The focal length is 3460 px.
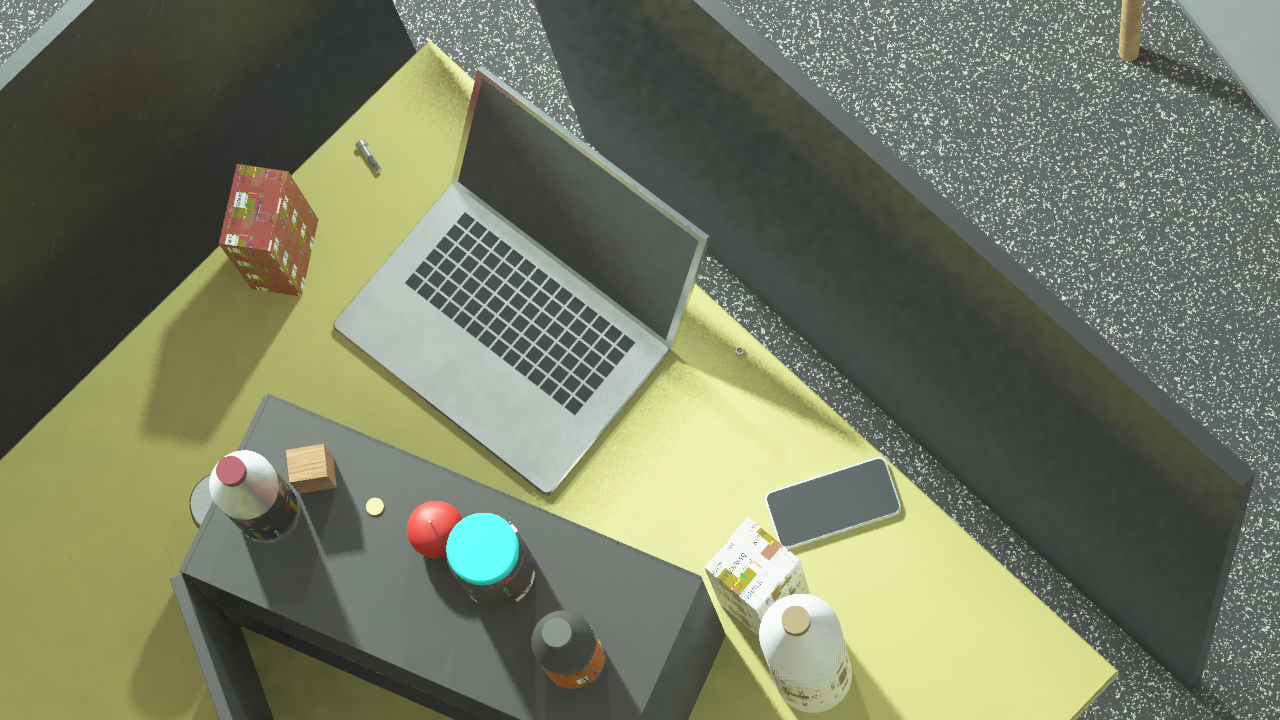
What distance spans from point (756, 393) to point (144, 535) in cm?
73.4

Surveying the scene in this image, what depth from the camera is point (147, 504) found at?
13.294 feet

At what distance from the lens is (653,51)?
404.1 centimetres

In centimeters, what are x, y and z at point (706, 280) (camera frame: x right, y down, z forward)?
(9.2, -11.0, 479.4)

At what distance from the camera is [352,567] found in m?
3.69

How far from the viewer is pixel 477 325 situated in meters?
4.05

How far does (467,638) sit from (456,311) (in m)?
0.54

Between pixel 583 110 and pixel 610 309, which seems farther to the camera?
pixel 583 110

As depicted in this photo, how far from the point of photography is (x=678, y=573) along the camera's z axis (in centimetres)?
365.4

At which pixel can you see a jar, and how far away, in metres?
(490,560), 3.558 metres

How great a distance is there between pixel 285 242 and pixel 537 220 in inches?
11.61

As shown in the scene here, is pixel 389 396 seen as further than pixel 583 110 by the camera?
No

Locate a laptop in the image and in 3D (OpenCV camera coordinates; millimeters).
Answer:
[530,290], at (-129, -82, 4059)

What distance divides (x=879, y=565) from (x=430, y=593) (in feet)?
1.84

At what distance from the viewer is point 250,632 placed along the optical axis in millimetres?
3996

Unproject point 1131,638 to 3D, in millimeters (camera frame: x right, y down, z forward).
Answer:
(653, 370, 4595)

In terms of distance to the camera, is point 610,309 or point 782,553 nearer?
point 782,553

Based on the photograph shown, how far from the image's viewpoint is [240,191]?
3.96 meters

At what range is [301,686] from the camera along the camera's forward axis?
3.97 m
